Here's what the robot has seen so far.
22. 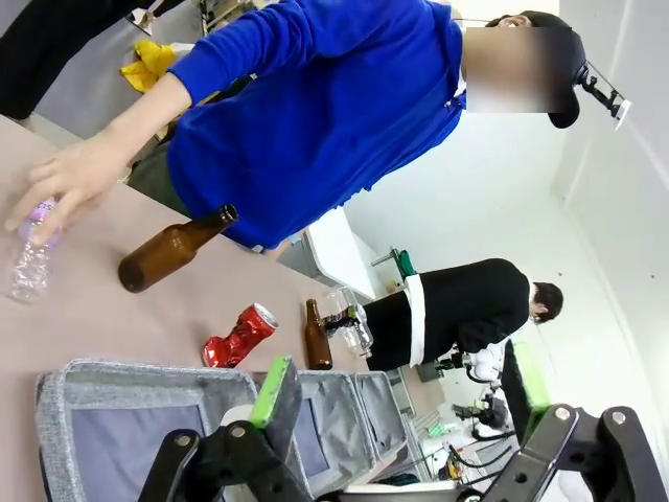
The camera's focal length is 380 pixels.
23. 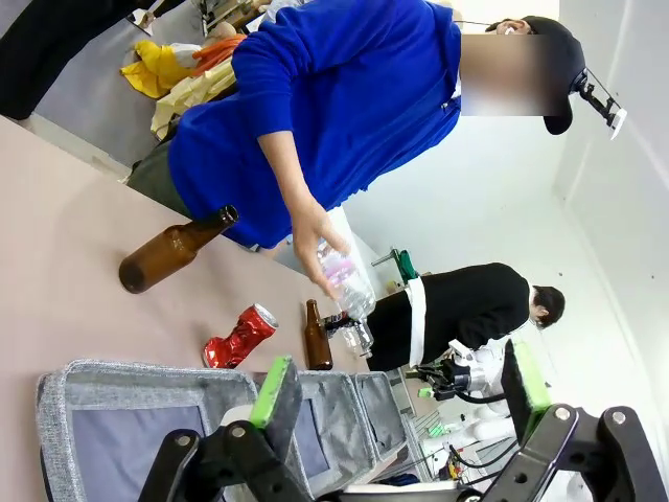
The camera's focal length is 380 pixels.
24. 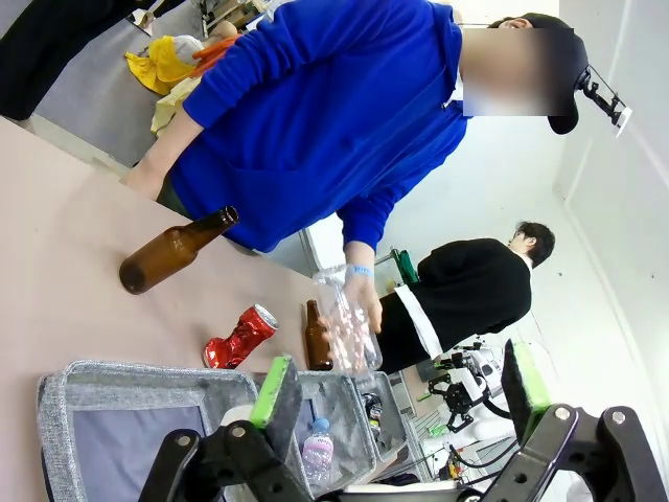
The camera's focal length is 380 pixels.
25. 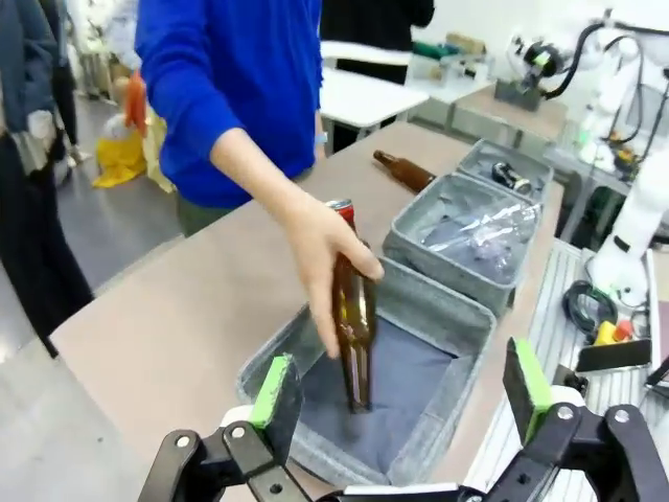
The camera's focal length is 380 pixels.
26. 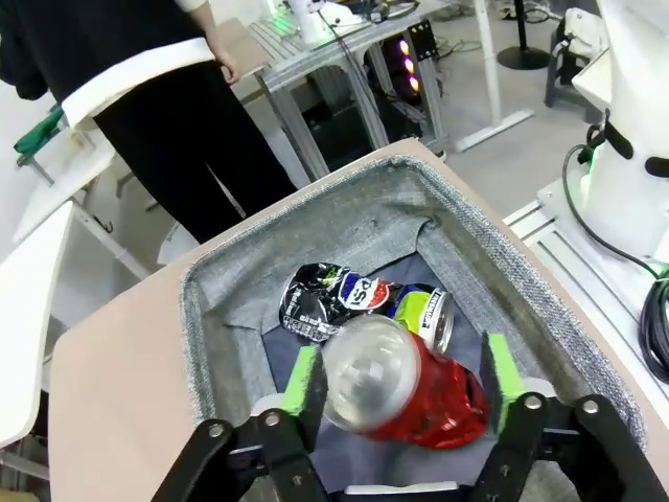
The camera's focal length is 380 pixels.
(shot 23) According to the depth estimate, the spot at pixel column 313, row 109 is 657 mm from the camera.
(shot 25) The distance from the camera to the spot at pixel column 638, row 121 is 1670 mm.
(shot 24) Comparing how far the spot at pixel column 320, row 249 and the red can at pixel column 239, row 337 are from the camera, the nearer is the red can at pixel column 239, row 337.
